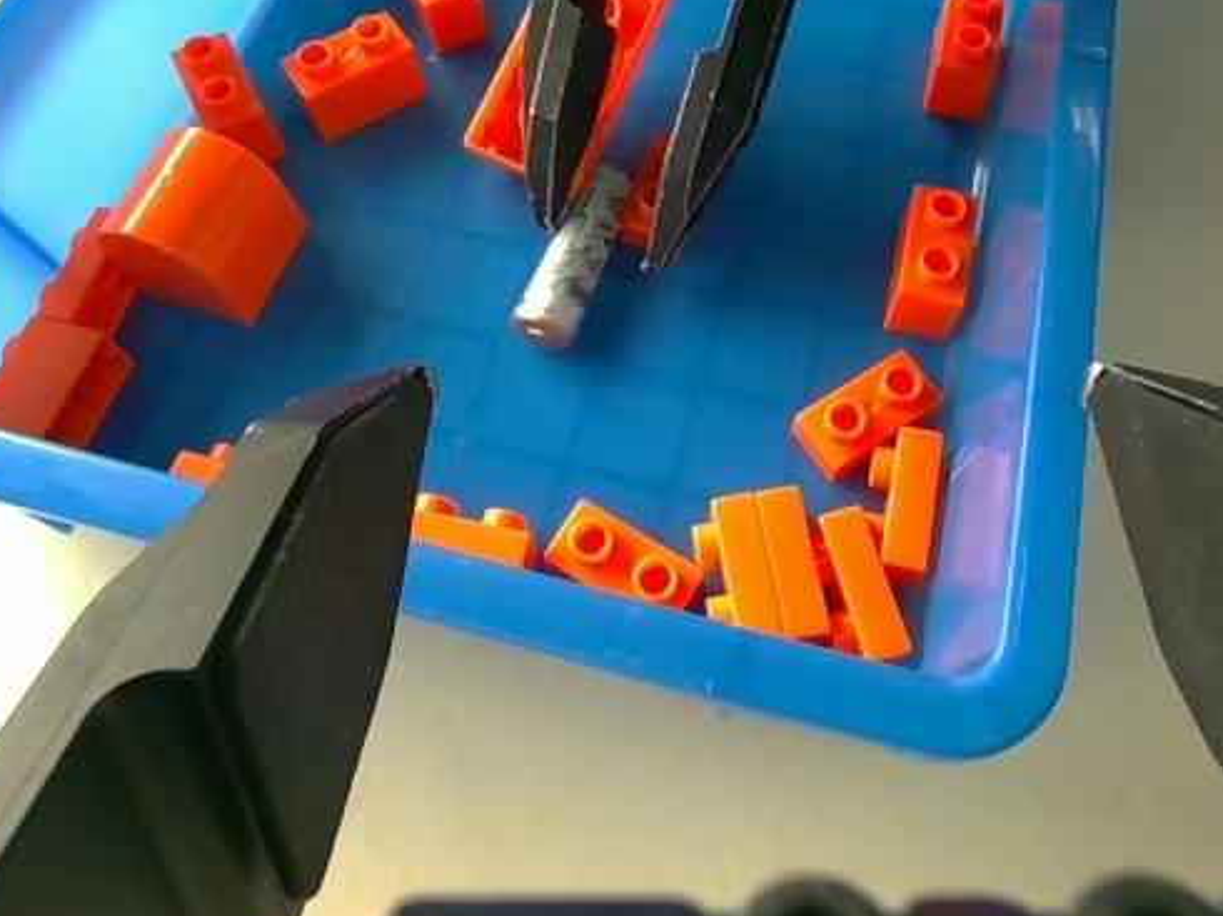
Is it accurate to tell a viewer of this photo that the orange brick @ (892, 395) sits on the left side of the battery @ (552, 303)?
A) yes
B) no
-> B) no
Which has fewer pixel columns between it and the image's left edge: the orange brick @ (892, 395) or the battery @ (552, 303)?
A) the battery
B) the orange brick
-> A) the battery
